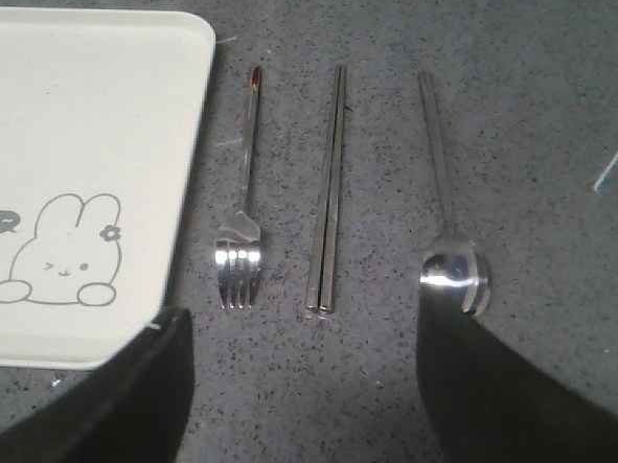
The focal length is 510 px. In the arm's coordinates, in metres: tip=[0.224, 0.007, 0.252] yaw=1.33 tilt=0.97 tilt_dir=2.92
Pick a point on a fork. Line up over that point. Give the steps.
Fork: at (239, 233)
Where the gripper would land: (325, 451)
Offset right in the picture ~ -0.043 m
Offset up in the picture ~ 0.112 m
Picture right, in the arm's axes = (cos(yaw), sin(yaw)) = (cos(1.33), sin(1.33)) = (0.238, 0.971)
Picture up, in the arm's axes = (-sin(yaw), cos(yaw)) = (-0.971, 0.238)
Move = offset right * picture right + offset up * picture up = -0.043 * (0.238, 0.971) + 0.112 * (-0.971, 0.238) = (-0.119, -0.015) m
Target = tip + move = (0.224, 0.007) + (-0.119, -0.015) = (0.105, -0.008) m
Distance to move = sqrt((-0.119)**2 + (-0.015)**2) = 0.120 m
Lined up to begin with (within 0.02 m)? 0.120 >= 0.02, so no
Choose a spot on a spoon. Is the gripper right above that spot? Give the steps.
Spoon: at (455, 270)
Where the gripper would land: (325, 451)
Offset right in the picture ~ 0.075 m
Offset up in the picture ~ 0.088 m
Picture right, in the arm's axes = (cos(yaw), sin(yaw)) = (cos(1.33), sin(1.33)) = (0.238, 0.971)
Picture up, in the arm's axes = (-sin(yaw), cos(yaw)) = (-0.971, 0.238)
Move = offset right * picture right + offset up * picture up = 0.075 * (0.238, 0.971) + 0.088 * (-0.971, 0.238) = (-0.068, 0.094) m
Target = tip + move = (0.224, 0.007) + (-0.068, 0.094) = (0.156, 0.101) m
Distance to move = sqrt((-0.068)**2 + 0.094**2) = 0.116 m
Lined up (within 0.02 m)? 0.116 >= 0.02, so no
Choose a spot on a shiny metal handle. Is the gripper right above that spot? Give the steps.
Shiny metal handle: at (425, 76)
Where the gripper would land: (325, 451)
Offset right in the picture ~ 0.081 m
Offset up in the picture ~ 0.237 m
Picture right, in the arm's axes = (cos(yaw), sin(yaw)) = (cos(1.33), sin(1.33)) = (0.238, 0.971)
Picture up, in the arm's axes = (-sin(yaw), cos(yaw)) = (-0.971, 0.238)
Move = offset right * picture right + offset up * picture up = 0.081 * (0.238, 0.971) + 0.237 * (-0.971, 0.238) = (-0.211, 0.135) m
Target = tip + move = (0.224, 0.007) + (-0.211, 0.135) = (0.013, 0.142) m
Distance to move = sqrt((-0.211)**2 + 0.135**2) = 0.250 m
Lined up (within 0.02 m)? 0.250 >= 0.02, so no
